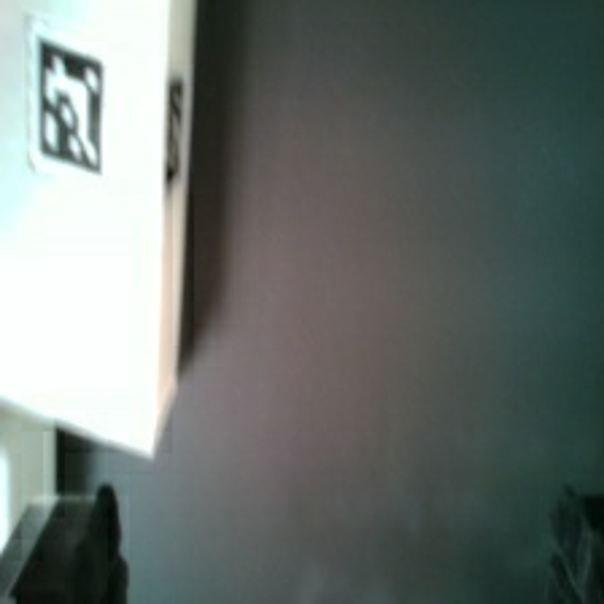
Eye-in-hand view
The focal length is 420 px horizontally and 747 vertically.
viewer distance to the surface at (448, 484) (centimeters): 18.5
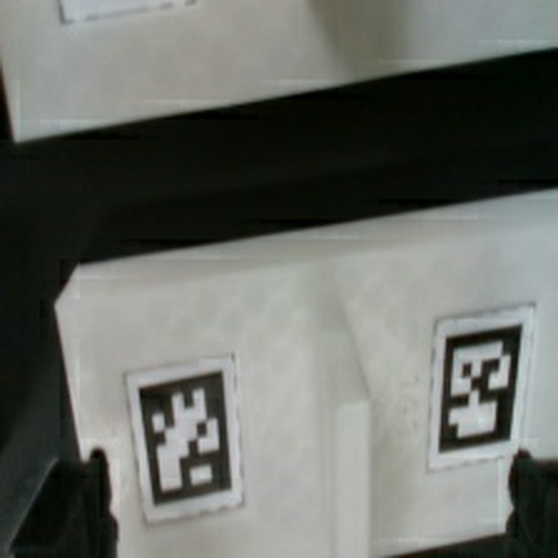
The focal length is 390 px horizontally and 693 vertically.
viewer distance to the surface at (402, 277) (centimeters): 9.5
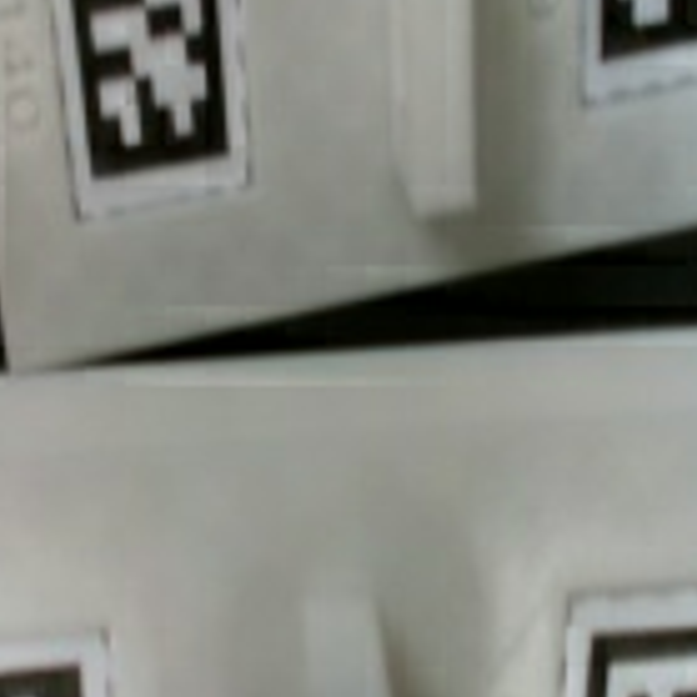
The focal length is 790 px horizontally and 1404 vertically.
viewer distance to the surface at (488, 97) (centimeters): 11.7
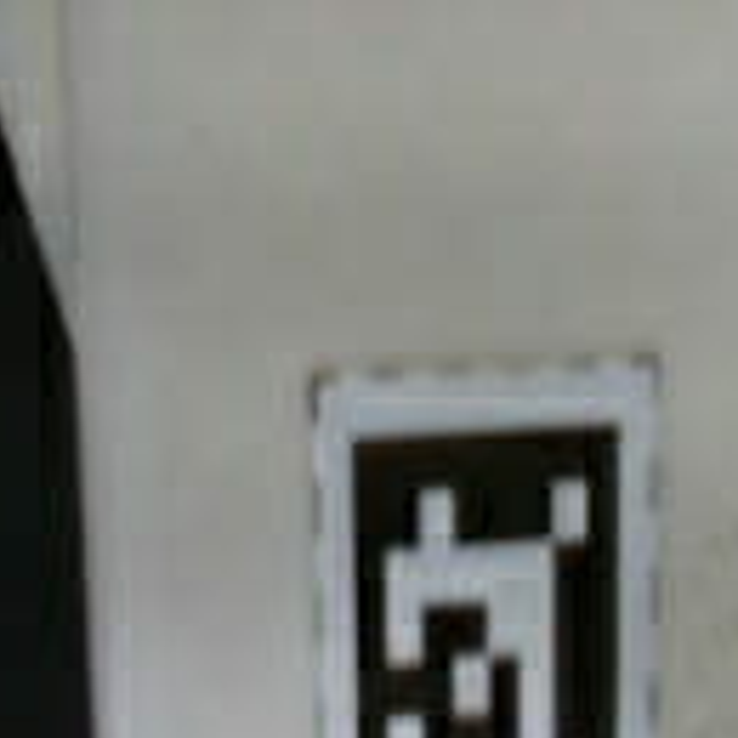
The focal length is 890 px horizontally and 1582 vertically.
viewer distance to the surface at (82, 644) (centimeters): 24.3
